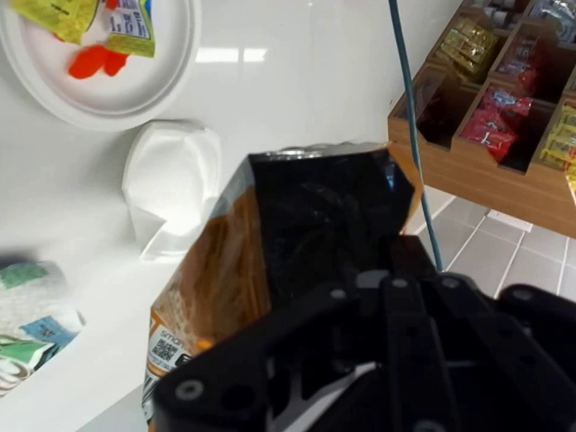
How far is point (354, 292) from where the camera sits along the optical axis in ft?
0.40

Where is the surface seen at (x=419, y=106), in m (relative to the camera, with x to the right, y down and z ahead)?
(0.252, -0.211, 0.832)

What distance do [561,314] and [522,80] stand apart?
847 millimetres

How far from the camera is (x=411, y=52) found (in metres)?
0.79

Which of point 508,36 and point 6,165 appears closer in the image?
point 6,165

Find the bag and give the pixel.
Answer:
(224, 258)

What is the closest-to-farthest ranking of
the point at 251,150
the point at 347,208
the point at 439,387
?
the point at 439,387
the point at 347,208
the point at 251,150

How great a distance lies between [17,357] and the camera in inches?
12.63

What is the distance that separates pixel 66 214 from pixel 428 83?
72.6 centimetres

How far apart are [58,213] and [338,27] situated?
396 mm

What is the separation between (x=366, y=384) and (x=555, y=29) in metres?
1.02

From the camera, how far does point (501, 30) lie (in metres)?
0.90

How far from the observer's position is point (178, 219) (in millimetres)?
416

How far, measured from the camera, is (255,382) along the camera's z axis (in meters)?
0.09

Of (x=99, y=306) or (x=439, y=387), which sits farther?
(x=99, y=306)

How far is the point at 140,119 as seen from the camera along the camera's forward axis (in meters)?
0.35

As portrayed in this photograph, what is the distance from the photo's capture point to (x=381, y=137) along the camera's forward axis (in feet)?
2.74

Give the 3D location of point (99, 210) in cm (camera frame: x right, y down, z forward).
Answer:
(-15.4, -0.4, 37.2)
